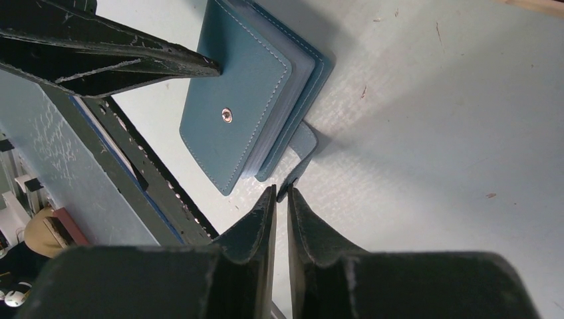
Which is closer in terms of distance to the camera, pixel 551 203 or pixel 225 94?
pixel 551 203

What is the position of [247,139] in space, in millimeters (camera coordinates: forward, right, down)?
(165, -21, -11)

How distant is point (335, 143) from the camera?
0.169 meters

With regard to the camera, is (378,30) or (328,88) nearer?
(378,30)

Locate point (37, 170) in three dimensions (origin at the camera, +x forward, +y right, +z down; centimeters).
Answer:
(63.2, -55.0, 2.4)

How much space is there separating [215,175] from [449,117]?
141 mm

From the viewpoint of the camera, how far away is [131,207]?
39.0cm

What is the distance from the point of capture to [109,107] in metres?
0.316

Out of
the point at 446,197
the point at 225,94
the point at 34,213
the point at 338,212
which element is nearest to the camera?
the point at 446,197

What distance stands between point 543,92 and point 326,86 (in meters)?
0.091

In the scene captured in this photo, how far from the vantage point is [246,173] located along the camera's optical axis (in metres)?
0.184

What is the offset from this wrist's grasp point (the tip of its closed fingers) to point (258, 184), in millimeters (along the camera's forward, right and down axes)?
(73, -19, 2)

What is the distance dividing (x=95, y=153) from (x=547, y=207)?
455mm

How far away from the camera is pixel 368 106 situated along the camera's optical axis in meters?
0.148

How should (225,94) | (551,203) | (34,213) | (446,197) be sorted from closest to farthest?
(551,203)
(446,197)
(225,94)
(34,213)

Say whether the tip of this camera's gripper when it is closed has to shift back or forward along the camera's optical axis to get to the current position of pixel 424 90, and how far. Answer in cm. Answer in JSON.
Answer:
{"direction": "back", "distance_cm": 2.0}

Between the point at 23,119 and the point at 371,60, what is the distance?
660 mm

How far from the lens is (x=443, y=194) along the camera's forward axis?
0.472 ft

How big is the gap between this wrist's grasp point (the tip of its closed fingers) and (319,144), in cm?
4.3

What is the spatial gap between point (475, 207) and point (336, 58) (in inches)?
3.94

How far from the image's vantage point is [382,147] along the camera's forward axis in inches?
6.01

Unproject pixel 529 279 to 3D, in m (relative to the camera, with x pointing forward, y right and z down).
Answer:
(0.136, 0.118, 0.058)

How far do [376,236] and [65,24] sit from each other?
0.188m

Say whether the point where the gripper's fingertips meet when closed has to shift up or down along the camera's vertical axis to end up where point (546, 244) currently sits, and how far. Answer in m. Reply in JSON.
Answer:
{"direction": "down", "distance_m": 0.021}

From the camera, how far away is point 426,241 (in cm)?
16.0

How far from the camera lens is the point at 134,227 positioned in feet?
1.359

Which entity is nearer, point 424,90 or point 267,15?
point 424,90
